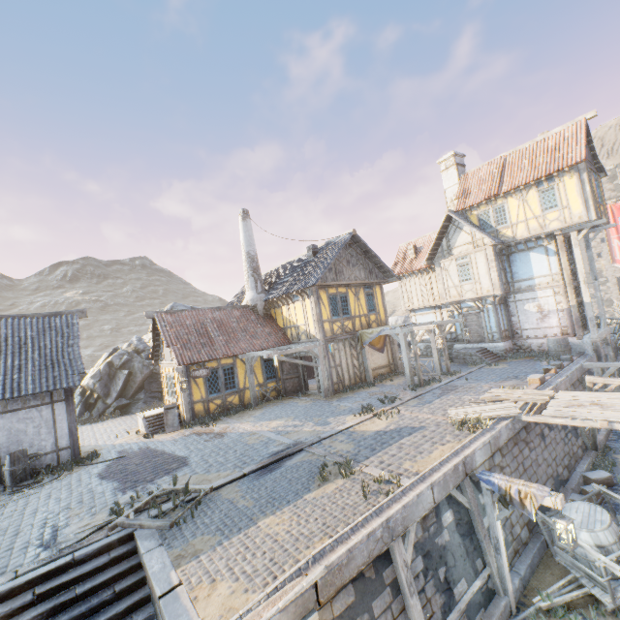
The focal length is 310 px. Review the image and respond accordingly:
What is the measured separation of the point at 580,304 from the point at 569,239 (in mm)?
3992

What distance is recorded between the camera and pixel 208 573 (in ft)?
17.0

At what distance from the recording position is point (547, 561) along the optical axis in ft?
26.8

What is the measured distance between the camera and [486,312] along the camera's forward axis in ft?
65.2

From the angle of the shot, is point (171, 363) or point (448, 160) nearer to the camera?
point (171, 363)

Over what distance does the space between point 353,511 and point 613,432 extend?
51.2 feet

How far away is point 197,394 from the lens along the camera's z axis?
15250mm

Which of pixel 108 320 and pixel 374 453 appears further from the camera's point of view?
pixel 108 320

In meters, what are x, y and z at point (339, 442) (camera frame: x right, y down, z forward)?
(0.94, 4.21, 9.88)

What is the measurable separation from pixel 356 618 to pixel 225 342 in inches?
514

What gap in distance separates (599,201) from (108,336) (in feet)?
252

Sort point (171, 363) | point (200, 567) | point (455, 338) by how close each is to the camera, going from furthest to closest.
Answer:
1. point (455, 338)
2. point (171, 363)
3. point (200, 567)

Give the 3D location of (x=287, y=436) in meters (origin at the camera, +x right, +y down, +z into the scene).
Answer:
(-0.82, 4.56, 11.19)

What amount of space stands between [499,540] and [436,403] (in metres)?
5.57

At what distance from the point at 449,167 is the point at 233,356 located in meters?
20.5

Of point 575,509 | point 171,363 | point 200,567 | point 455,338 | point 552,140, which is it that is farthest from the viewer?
point 455,338

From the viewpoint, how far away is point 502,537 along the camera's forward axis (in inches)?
279

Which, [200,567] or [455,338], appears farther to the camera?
[455,338]

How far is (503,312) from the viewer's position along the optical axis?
19.9 meters

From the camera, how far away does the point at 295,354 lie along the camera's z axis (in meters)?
18.4

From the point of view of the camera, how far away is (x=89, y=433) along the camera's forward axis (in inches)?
649

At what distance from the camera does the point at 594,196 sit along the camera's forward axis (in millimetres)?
16203

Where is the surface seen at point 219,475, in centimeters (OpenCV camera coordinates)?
(-258, 470, 882)
